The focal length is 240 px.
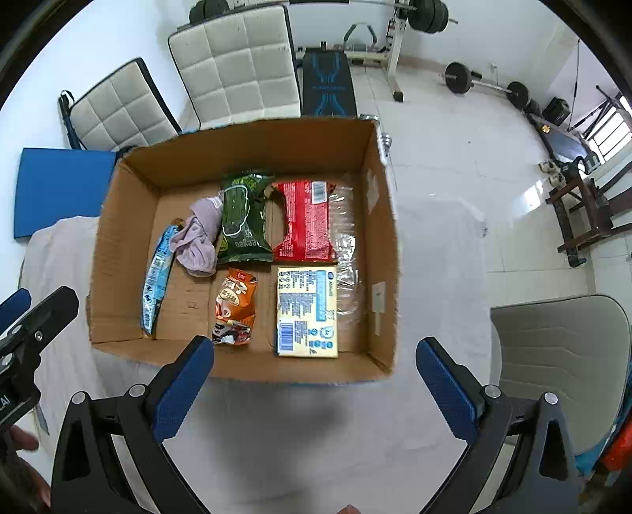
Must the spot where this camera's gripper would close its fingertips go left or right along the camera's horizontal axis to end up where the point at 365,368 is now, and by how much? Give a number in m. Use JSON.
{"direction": "right", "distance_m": 0.042}

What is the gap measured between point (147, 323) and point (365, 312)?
0.903ft

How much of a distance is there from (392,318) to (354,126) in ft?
0.634

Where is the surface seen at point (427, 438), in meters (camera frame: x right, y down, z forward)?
(0.148, 0.225, 0.238)

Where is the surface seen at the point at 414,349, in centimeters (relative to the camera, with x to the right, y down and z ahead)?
(12.0, 9.8, 26.8)

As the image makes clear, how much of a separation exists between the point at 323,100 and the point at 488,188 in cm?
103.4

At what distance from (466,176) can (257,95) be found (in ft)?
3.682

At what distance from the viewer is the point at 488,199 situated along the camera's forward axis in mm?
1063

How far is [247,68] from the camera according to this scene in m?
0.560

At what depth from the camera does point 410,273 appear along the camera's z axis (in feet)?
0.949

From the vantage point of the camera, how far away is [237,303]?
24.0 centimetres

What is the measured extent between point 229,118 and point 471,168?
127.1 cm

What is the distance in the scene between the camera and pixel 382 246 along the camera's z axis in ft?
0.720

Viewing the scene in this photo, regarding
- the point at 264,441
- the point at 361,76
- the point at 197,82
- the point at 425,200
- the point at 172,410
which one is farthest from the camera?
the point at 361,76

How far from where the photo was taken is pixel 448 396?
0.241 ft

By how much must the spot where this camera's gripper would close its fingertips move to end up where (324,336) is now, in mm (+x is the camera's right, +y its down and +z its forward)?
(8, 29, 97)

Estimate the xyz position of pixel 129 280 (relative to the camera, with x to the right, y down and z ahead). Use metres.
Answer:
(-0.250, 0.016, 0.257)

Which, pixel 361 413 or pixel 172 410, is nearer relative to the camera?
pixel 172 410

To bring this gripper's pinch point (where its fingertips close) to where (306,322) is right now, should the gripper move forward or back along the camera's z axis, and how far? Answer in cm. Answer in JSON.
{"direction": "forward", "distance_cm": 9.9}

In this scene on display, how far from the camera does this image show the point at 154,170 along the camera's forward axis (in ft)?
0.869

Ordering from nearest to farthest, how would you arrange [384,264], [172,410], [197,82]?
1. [172,410]
2. [384,264]
3. [197,82]

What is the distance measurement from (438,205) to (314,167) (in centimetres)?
18.1

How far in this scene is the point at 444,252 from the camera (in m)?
0.294

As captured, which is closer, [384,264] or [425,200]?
[384,264]

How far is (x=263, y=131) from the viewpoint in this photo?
8.96 inches

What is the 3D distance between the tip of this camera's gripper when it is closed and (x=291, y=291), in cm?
11.0

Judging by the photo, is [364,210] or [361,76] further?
[361,76]
